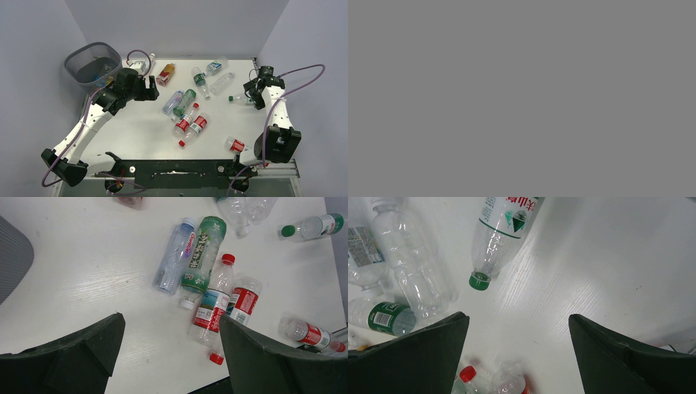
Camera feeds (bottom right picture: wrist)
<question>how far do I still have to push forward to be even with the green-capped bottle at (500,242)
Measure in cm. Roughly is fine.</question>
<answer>12 centimeters.</answer>
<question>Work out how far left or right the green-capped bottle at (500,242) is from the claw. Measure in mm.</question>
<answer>24 millimeters left.</answer>
